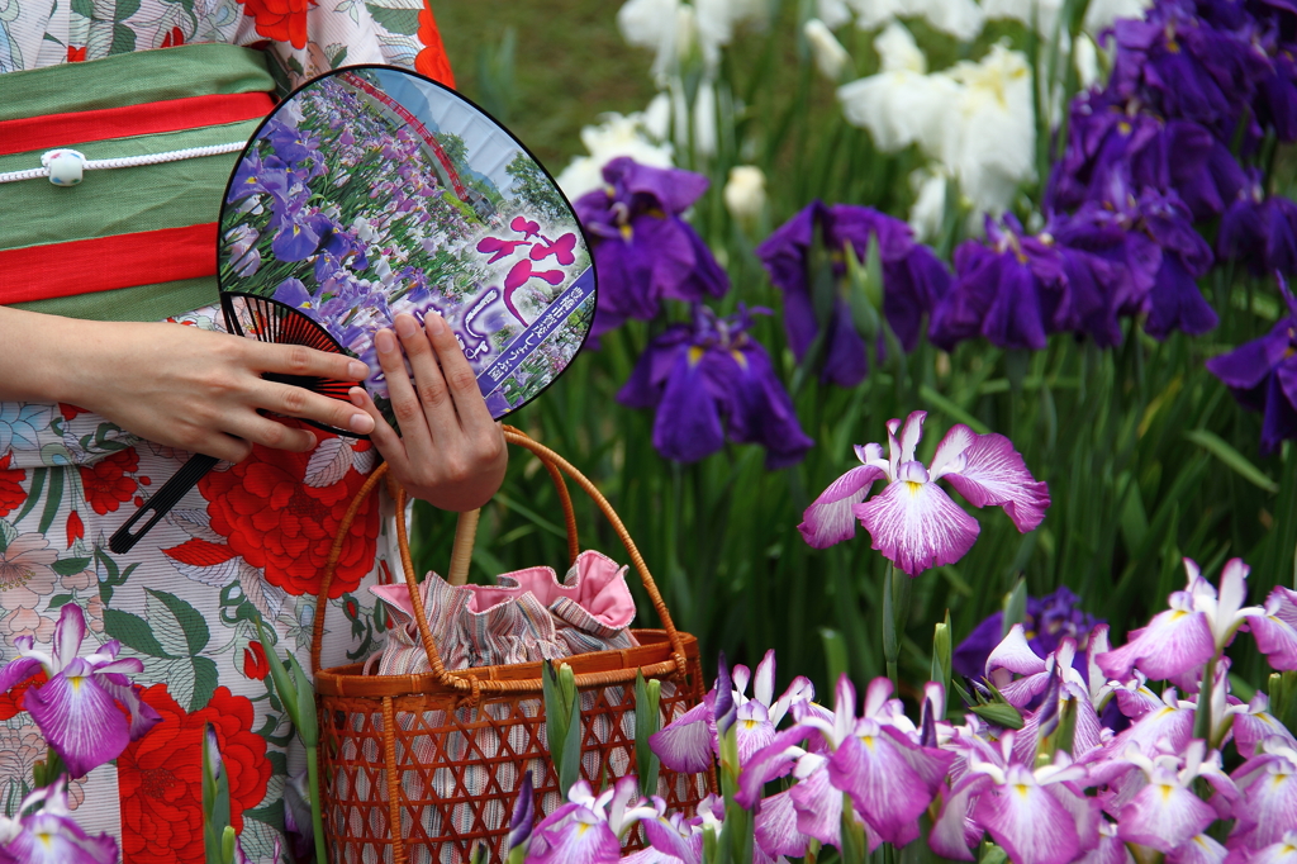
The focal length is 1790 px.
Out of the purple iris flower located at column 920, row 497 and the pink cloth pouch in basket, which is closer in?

purple iris flower

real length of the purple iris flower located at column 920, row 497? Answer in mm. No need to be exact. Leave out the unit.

143

